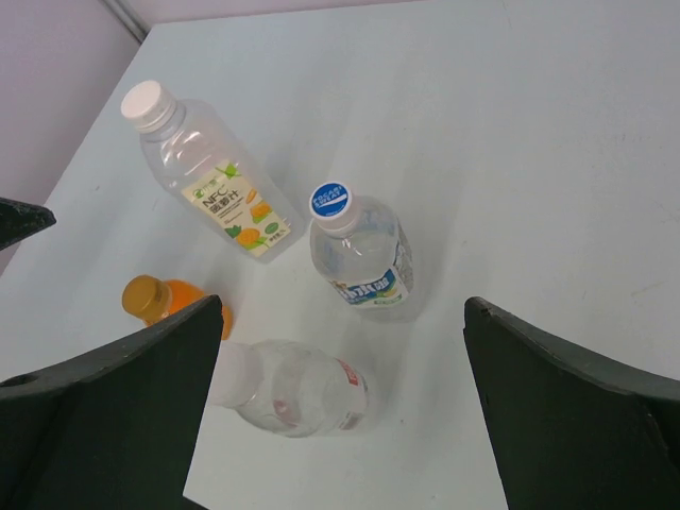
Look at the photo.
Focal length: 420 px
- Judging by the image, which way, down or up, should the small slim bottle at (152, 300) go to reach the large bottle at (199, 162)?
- up
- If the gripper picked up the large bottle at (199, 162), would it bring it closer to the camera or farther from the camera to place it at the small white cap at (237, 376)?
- closer
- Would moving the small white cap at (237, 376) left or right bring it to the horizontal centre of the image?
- right
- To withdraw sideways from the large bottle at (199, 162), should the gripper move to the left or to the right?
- right
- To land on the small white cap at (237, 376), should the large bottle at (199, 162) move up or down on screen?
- down
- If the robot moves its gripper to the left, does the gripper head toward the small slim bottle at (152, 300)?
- yep
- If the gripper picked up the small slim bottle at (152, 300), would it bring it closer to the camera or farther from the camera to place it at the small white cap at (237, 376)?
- closer
